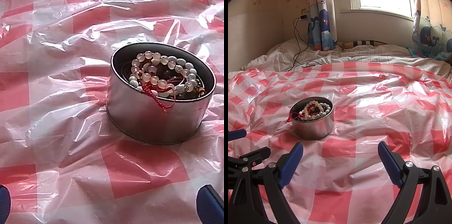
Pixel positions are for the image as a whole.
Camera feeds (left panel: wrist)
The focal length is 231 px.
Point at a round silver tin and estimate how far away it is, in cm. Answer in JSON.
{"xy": [156, 119], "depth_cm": 17.9}
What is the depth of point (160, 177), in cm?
15.9
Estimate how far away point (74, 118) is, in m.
0.201
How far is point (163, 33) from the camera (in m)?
0.299
